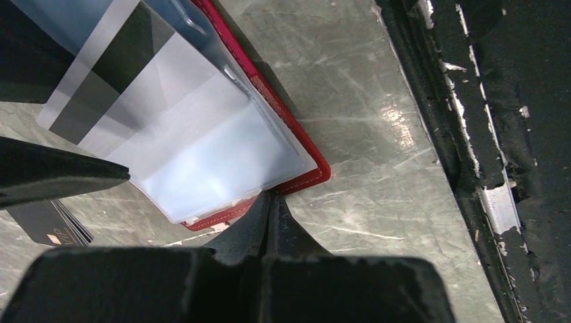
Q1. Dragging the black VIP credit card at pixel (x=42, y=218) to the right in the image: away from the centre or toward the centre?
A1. toward the centre

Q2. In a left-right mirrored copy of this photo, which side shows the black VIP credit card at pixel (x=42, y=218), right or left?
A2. right

